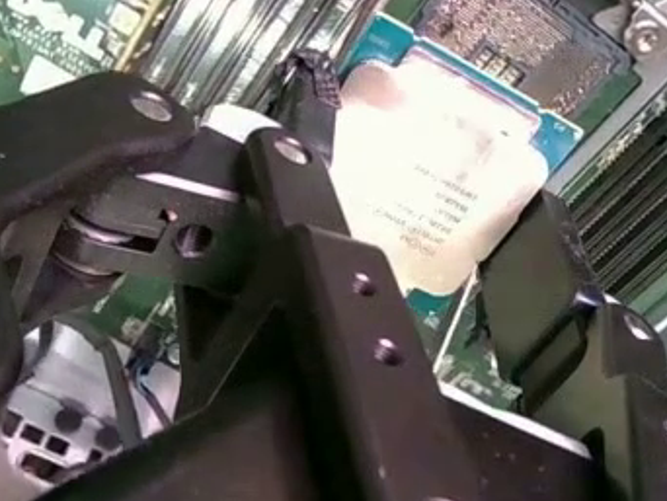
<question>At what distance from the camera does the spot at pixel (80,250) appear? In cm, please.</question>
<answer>10.4 centimetres</answer>
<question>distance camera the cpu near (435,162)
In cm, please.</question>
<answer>14.7 centimetres</answer>
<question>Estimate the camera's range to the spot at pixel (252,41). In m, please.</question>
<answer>0.197 metres</answer>
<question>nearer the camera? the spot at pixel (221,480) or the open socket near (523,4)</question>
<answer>The spot at pixel (221,480)</answer>
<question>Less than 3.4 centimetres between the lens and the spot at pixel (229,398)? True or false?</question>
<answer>False</answer>
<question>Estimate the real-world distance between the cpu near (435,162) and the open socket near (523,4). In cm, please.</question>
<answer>6.5 centimetres</answer>
